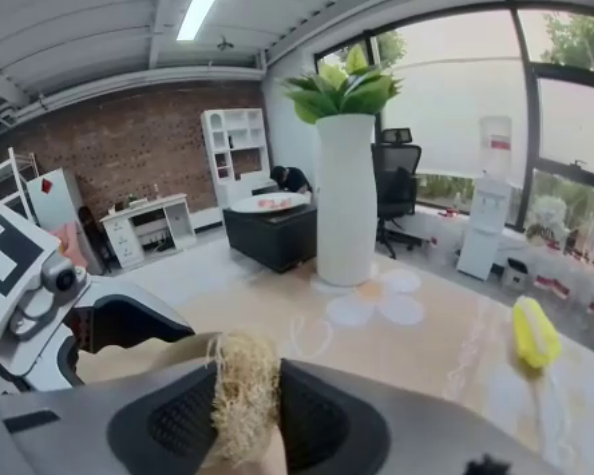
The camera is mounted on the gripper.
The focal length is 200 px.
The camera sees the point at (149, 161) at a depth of 249.7 centimetres.
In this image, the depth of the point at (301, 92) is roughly 22.0 centimetres.
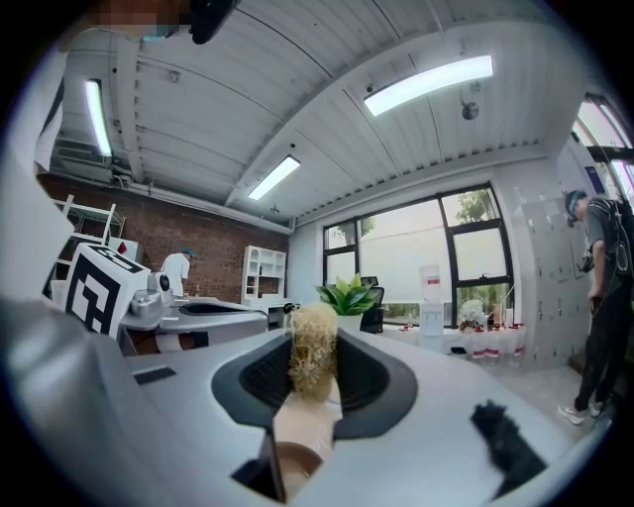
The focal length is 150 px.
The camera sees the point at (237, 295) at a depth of 307.9 centimetres.
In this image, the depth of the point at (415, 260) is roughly 230.7 centimetres.
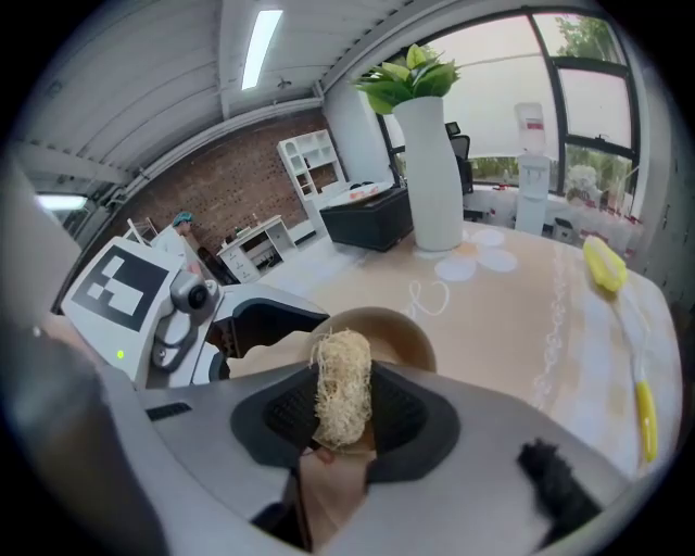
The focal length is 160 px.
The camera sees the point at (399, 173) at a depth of 267.6 centimetres.
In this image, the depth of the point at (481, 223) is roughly 168.5 centimetres.
